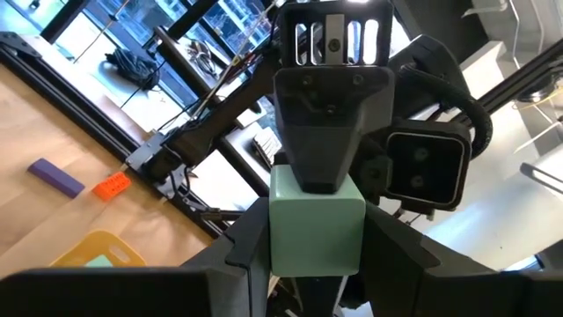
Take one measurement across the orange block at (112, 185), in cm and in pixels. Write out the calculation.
True size ≈ 7.0 cm
Edge pixels: (97, 195), (127, 177)
Size in the image = sqrt((127 - 97)^2 + (195 - 177)^2) = 35 px
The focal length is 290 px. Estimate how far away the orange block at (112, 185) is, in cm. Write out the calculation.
Distance = focal length * true size / size in the image = 290 * 7.0 / 35 = 58.0 cm
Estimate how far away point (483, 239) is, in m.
3.083
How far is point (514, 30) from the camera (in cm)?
272.4
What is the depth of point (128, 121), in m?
0.710
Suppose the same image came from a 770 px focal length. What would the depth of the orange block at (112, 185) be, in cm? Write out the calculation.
Distance = focal length * true size / size in the image = 770 * 7.0 / 35 = 154.0 cm
